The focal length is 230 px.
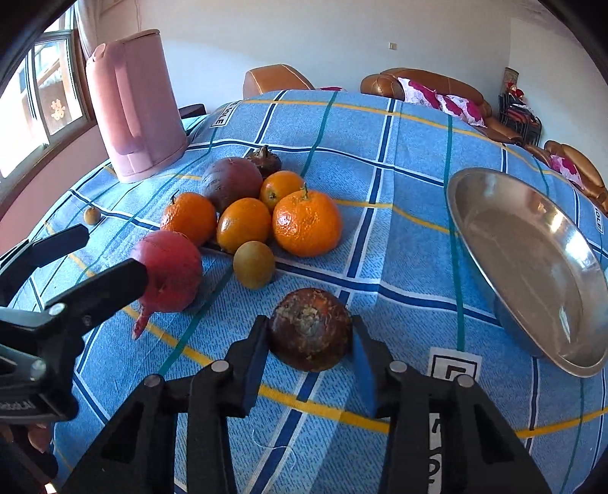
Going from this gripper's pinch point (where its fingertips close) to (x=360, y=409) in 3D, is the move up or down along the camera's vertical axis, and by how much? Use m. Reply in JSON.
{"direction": "down", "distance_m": 0.033}

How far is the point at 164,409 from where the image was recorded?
5.6 centimetres

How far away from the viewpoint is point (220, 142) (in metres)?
0.279

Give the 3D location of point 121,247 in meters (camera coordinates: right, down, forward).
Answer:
(-0.183, -0.014, 0.177)

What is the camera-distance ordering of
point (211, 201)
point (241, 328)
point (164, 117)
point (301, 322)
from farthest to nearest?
point (164, 117)
point (211, 201)
point (241, 328)
point (301, 322)

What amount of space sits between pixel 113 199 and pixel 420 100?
2373 mm

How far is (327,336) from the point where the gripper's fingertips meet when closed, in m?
0.032

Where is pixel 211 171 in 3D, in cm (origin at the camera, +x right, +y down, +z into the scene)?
(-7.6, -7.3, 16.7)

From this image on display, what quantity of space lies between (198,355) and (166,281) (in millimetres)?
46

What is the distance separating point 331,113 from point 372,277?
22.5cm

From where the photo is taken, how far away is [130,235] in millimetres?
187

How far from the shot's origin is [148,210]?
212 millimetres

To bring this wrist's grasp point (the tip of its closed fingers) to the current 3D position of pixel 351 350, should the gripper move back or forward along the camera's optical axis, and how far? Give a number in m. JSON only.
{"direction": "back", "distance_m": 0.021}

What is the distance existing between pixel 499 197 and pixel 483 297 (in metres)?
0.142

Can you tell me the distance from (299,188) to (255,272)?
0.079 m

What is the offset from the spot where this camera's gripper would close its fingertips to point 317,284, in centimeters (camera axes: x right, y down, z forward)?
(0.6, -2.2, 1.7)

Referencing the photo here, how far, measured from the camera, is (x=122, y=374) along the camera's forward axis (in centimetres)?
10.1

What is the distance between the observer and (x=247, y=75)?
109.2cm

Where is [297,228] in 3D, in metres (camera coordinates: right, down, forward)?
(-0.006, -0.020, 0.141)

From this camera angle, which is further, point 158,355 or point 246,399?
point 158,355

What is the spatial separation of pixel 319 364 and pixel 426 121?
287 millimetres

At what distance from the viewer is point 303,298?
0.109 m

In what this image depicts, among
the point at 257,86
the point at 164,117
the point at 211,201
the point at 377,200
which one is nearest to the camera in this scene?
the point at 211,201

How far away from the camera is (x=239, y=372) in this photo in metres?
0.075

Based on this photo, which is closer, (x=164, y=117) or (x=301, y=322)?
(x=301, y=322)

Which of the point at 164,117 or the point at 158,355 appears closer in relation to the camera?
the point at 158,355

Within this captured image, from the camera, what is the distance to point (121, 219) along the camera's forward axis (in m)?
0.204
